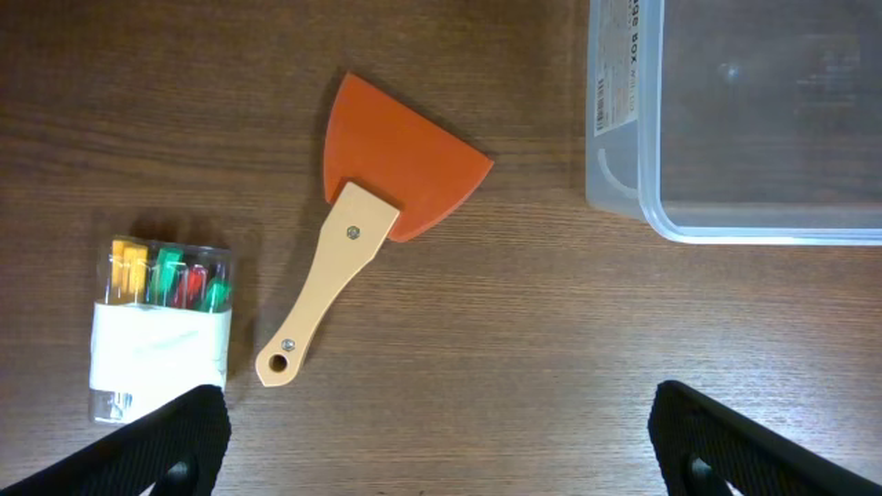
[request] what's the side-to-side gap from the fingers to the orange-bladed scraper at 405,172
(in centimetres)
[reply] Left: 2.0 cm.
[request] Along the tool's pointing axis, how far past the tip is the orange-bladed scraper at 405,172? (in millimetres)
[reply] Around 179 mm.
